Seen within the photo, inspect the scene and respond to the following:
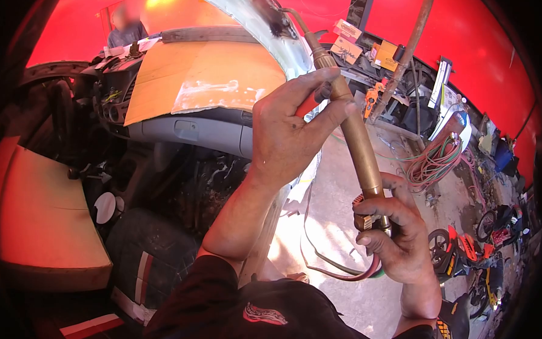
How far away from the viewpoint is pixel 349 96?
0.175 meters

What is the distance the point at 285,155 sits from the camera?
7.03 inches

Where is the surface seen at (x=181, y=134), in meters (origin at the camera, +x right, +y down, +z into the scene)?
(-0.315, -0.128, 0.597)

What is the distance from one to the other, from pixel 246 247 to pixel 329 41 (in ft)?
9.484

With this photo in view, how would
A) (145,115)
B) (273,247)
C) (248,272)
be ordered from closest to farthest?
(145,115), (248,272), (273,247)

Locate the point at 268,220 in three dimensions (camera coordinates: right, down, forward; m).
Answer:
(-0.010, 0.270, 0.961)

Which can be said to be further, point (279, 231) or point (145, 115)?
point (279, 231)

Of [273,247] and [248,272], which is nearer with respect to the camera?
[248,272]

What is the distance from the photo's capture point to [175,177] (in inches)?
34.97

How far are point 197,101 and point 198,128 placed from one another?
17.9 cm

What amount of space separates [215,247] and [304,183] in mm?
1138

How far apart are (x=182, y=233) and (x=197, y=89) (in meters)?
0.534

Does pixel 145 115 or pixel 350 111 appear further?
pixel 145 115

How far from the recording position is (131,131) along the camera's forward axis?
576mm

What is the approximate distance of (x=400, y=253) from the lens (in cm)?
14.9

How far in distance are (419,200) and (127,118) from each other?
2.994 m

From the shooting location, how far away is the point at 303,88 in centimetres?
15.9

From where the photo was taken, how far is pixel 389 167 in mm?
2218

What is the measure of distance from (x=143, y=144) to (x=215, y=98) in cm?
64.7

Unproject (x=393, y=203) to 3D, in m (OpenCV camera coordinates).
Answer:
(0.125, 0.033, 0.156)

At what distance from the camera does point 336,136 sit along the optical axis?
7.648 ft

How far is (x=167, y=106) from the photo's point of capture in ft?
1.386

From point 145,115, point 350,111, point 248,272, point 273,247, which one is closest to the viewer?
point 350,111
